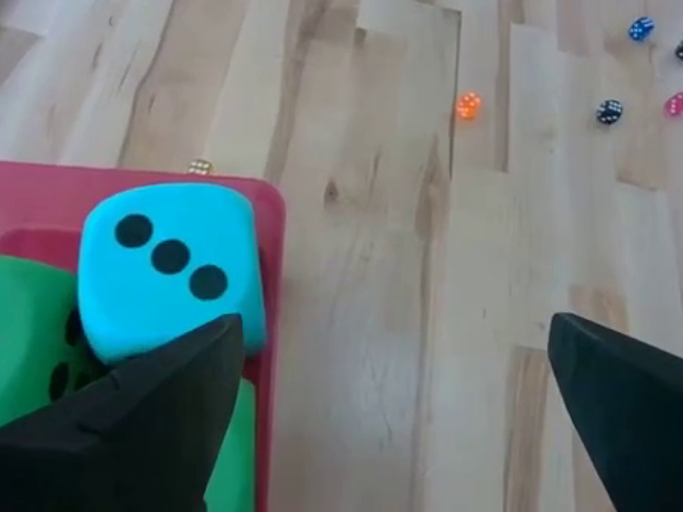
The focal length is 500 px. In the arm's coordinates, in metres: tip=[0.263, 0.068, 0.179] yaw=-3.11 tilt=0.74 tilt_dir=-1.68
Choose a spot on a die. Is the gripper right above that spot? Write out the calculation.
Die: pixel (166, 258)
Where the gripper would land: (330, 401)
Error right in the image ≈ -0.082 m
Error up in the image ≈ 0.055 m
Image right, in the arm's axes = (cos(yaw), sin(yaw)) = (cos(-3.11), sin(-3.11)) = (-1.000, -0.032)
Image up, in the arm's axes = (-sin(yaw), cos(yaw)) = (0.032, -1.000)
Move = error right * image right + error up * image up = -0.082 * (-1.000, -0.032) + 0.055 * (0.032, -1.000) = (0.084, -0.052) m
Target = tip + move = (0.263, 0.068) + (0.084, -0.052) = (0.347, 0.016) m
Length of the move = sqrt(0.084^2 + (-0.052)^2) = 0.099 m
Lined up (within 0.02 m)? 0.099 >= 0.02, so no
